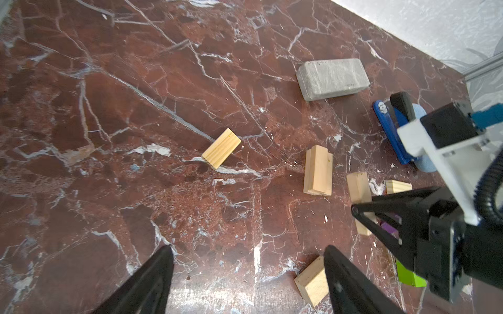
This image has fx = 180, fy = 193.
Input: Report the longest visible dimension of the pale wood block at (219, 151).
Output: I'd guess 60 millimetres.
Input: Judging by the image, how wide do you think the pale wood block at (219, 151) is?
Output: I'd put it at 30 millimetres.
